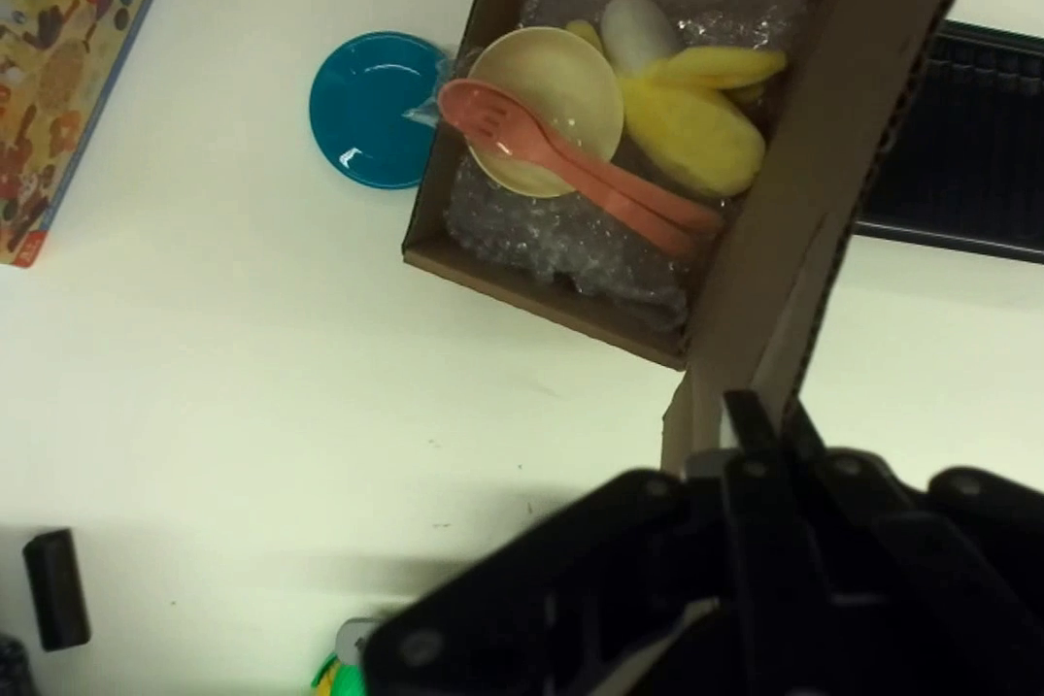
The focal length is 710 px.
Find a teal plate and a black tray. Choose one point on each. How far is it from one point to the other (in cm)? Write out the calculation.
Teal plate: pixel (378, 109), depth ≈ 45.8 cm
Black tray: pixel (1000, 143), depth ≈ 48.6 cm
Gap across the image ≈ 41.5 cm
Depth gap = 48.6 - 45.8 = 2.8 cm
Total distance = √(gap across the image² + depth gap²) = √(41.5² + 2.8²) = 41.6 cm
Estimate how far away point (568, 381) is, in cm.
47.3
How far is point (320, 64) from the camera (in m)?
0.452
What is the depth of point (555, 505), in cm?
47.2
